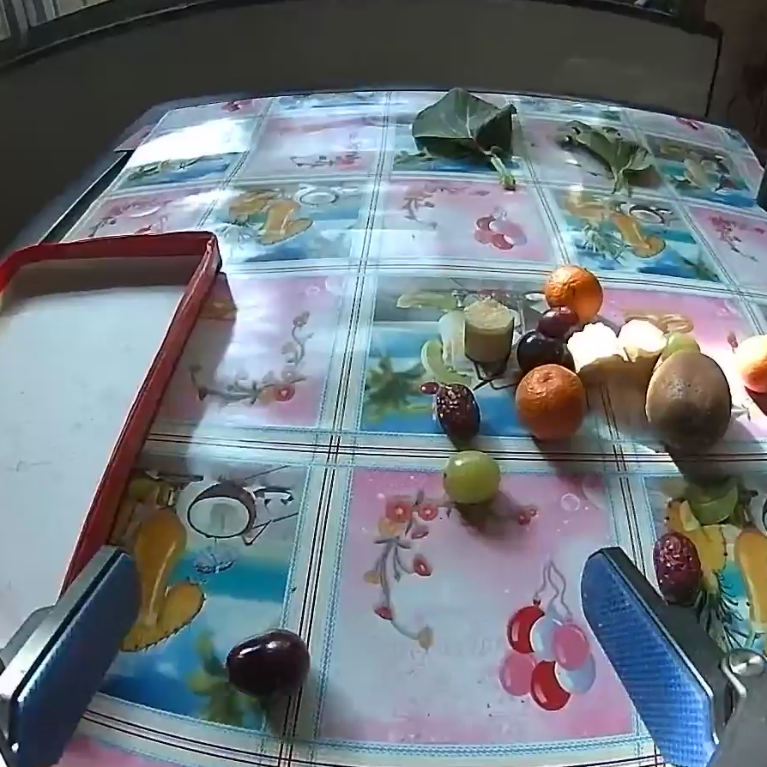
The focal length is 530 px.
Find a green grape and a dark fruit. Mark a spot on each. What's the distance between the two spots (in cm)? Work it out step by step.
Green grape: at (469, 474), depth ≈ 22.4 cm
Dark fruit: at (264, 667), depth ≈ 16.8 cm
Offset in the image plane ≈ 10.2 cm
Depth offset = 22.4 − 16.8 = 5.6 cm
Total distance = √(offset in the image plane² + depth offset²) = √(10.2² + 5.6²) = 11.6 cm
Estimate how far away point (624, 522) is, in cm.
22.0
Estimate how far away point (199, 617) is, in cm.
20.4
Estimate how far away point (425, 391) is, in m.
0.280
